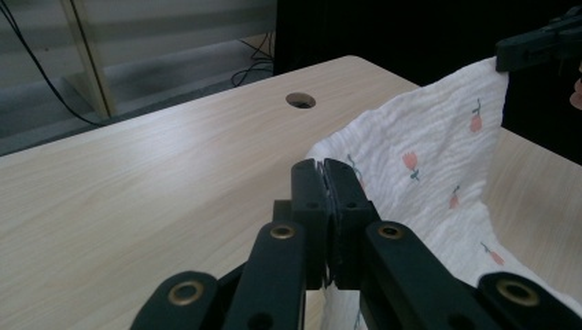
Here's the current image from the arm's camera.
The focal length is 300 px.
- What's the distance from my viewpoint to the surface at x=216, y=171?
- 34.4 centimetres
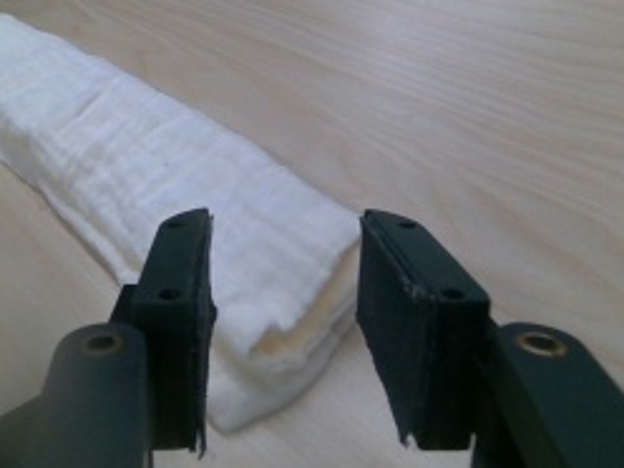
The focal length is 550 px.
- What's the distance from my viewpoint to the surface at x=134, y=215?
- 19.3 centimetres
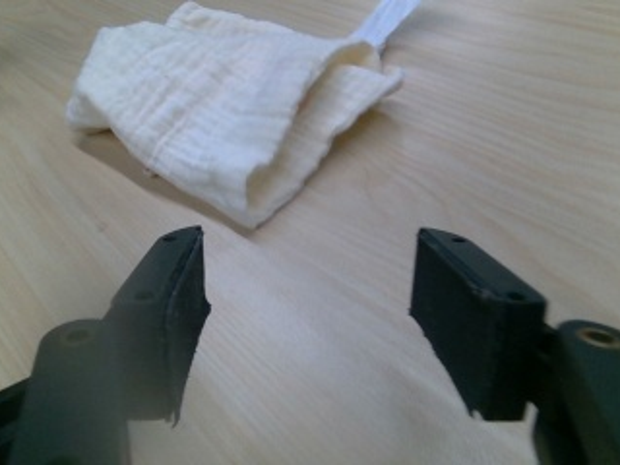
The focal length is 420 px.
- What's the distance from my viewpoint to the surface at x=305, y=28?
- 28.4 centimetres
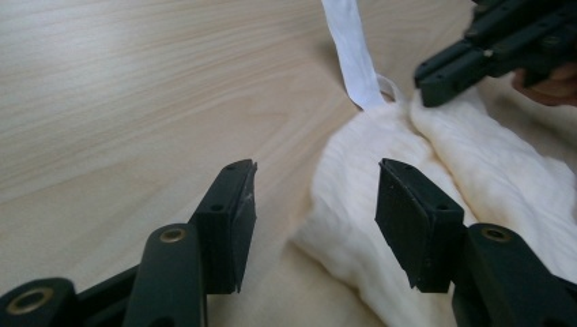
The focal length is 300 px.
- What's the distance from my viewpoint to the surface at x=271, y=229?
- 13.2 centimetres
